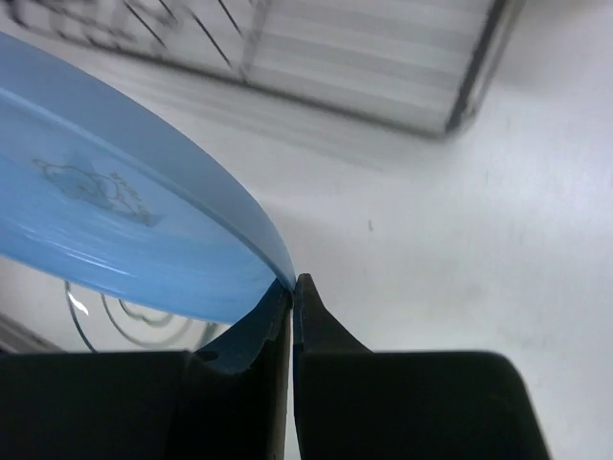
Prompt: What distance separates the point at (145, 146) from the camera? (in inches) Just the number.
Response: 3.2

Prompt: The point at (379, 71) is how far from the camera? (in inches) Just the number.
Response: 12.5

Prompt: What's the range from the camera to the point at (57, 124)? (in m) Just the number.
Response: 0.071

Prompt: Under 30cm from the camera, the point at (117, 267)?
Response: Yes.

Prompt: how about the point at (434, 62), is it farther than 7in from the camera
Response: Yes.

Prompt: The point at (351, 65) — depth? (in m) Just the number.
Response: 0.326

